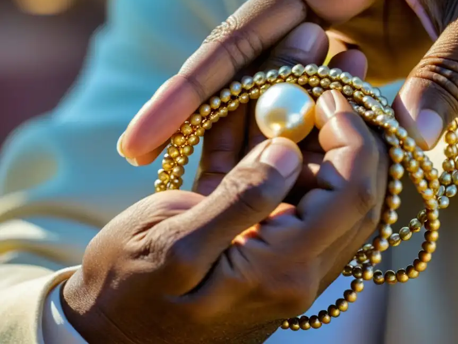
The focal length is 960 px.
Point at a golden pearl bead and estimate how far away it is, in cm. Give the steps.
Position in the image: (285, 112)
Edges: (256, 106), (314, 119)
Size in pixels = sqrt((314 - 256)**2 + (119 - 106)**2) = 59 px
Actual size ~ 2.1 cm
Depth = focal length * actual size / size in pixels = 960 * 2.1 / 59 = 34.2 cm
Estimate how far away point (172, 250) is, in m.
0.307
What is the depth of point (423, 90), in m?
0.348
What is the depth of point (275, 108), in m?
0.337
